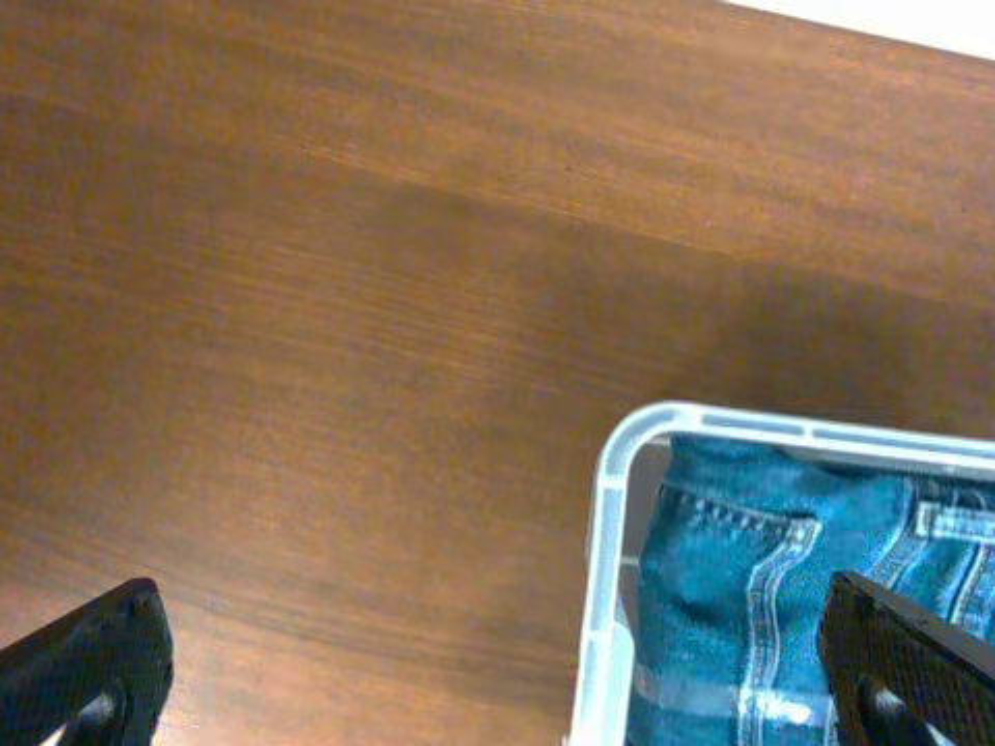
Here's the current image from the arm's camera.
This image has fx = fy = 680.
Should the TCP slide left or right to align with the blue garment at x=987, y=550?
right
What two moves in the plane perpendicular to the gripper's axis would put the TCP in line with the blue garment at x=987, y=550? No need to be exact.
199 millimeters to the right; 111 millimeters down
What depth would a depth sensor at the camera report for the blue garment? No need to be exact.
approximately 271 millimeters
